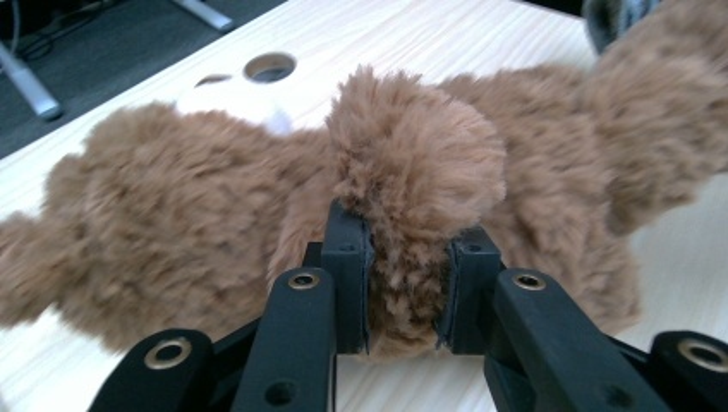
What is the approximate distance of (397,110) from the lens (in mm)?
100

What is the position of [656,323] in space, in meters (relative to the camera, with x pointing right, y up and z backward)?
(0.159, -0.064, -0.200)

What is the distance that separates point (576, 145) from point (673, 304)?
0.156 m

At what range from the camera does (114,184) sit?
0.333ft

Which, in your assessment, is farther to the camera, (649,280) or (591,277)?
(649,280)

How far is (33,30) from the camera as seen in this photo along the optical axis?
170.3cm

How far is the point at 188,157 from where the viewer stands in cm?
11.2

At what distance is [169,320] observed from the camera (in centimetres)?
11.1

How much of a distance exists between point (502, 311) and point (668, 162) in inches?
3.63

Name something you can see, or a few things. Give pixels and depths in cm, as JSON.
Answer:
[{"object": "brown plush teddy bear", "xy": [258, 198], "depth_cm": 11.6}]

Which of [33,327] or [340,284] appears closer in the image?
[340,284]

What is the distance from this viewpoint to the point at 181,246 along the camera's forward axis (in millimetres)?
105

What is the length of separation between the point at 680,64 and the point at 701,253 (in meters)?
0.159

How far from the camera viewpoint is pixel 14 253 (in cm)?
9.7

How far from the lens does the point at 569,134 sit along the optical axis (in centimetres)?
11.9

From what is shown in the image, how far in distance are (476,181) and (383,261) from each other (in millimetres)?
30

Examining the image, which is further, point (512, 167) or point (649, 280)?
point (649, 280)

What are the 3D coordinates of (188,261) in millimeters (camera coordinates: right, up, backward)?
(-51, -16, -107)
